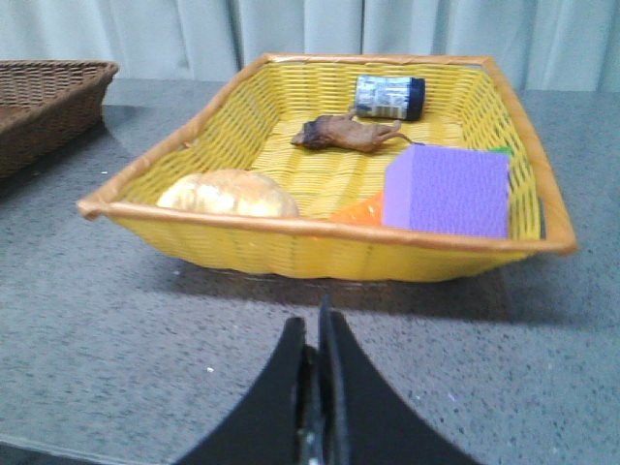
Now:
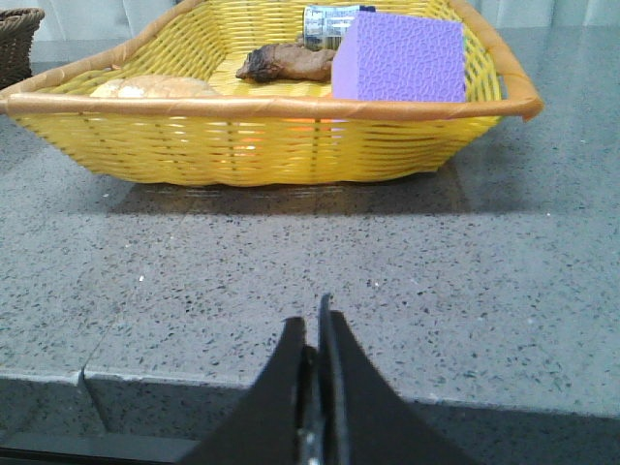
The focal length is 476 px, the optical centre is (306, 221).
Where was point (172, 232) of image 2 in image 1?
[235, 321]
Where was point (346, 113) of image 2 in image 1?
[398, 242]
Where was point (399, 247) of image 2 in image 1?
[438, 356]
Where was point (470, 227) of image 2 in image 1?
[504, 339]
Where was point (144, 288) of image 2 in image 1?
[213, 381]
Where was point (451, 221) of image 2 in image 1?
[488, 330]
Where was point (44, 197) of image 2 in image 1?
[122, 270]
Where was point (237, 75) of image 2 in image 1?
[292, 142]
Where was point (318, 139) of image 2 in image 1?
[370, 253]
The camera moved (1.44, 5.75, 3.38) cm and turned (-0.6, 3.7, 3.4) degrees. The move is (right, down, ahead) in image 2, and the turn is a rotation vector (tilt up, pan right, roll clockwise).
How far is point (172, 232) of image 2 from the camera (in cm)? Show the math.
Match in image 1: (235, 321)
Lens distortion: small
With the camera's turn undone = (235, 321) rotated by (0.6, -3.7, -3.4) degrees = (209, 322)
Disparity in y = 322 - 232 = 90 px
Pixels from centre = 322 - 221 = 101 px
Depth = (focal length × move down - pixels from centre × move ahead) / disparity = (476 × 5.75 - 101 × 3.38) / 90 = (2737 - 341.38) / 90 = 2395.62 / 90 = 26.6 cm
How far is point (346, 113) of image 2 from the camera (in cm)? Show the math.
Match in image 1: (398, 242)
Lens distortion: small
With the camera's turn undone = (398, 242) rotated by (0.6, -3.7, -3.4) degrees = (367, 232)
Disparity in y = 232 - 113 = 119 px
Pixels from centre = 232 - 221 = 11 px
Depth = (focal length × move down - pixels from centre × move ahead) / disparity = (476 × 5.75 - 11 × 3.38) / 119 = (2737 - 37.18) / 119 = 2699.82 / 119 = 22.7 cm
